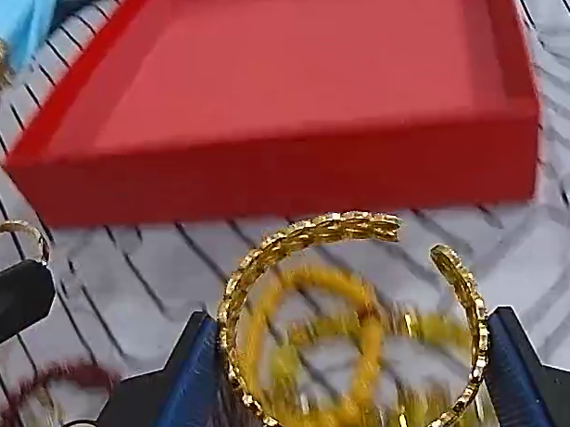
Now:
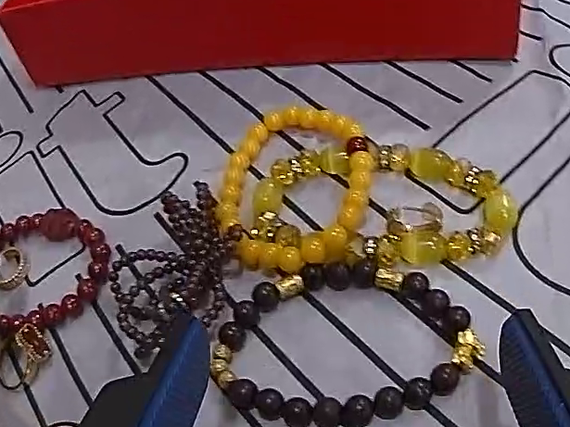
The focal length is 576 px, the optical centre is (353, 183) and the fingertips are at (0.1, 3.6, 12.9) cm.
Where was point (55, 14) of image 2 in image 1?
[56, 167]
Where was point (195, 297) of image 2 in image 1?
out of view
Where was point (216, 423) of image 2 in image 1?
out of view
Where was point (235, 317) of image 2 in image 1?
out of view
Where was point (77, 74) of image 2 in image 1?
[91, 221]
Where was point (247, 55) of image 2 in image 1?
[263, 206]
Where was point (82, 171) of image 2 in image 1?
[106, 316]
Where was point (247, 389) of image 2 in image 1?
out of view
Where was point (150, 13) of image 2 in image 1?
[156, 167]
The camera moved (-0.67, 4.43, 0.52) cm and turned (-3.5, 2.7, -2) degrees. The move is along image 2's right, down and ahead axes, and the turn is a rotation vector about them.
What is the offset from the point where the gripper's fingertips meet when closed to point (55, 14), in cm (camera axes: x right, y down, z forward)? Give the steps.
Match in image 1: (56, 167)
Lens distortion: too large to triangulate
Depth: about 22.7 cm
Right of the camera: about -13.5 cm
Down from the camera: about -7.7 cm
Offset = (right, down, depth) - fingertips = (-13.5, -7.7, 22.7) - (0.1, 3.6, 12.9) = (-13.6, -11.3, 9.8) cm
Would closing now pinch that exact spot? no
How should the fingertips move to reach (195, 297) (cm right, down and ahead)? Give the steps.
Match in image 1: out of view, so can't triangulate
Depth: about 16.4 cm
Right of the camera: about -4.7 cm
Down from the camera: about 3.4 cm
Offset = (right, down, depth) - fingertips = (-4.7, 3.4, 16.4) - (0.1, 3.6, 12.9) = (-4.8, -0.2, 3.5) cm
Would closing now pinch that exact spot? no
